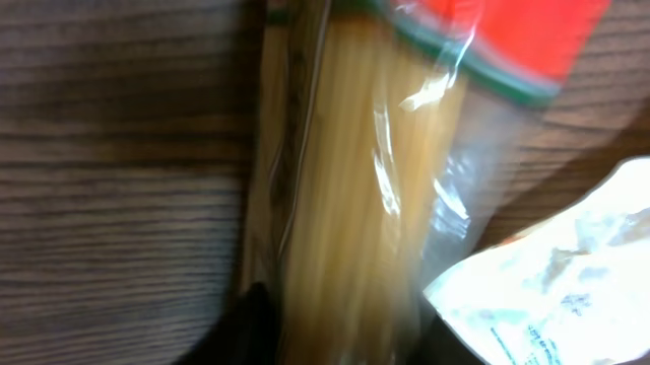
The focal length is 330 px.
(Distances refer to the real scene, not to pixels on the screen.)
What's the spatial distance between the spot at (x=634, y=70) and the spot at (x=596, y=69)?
Approx. 0.8 inches

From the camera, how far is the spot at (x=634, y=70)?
Approx. 5.9 inches

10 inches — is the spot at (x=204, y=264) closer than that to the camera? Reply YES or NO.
YES

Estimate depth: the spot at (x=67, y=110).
Approx. 4.2 inches

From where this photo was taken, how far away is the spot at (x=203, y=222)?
Approx. 5.1 inches

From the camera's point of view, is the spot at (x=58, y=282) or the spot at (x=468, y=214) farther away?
The spot at (x=468, y=214)

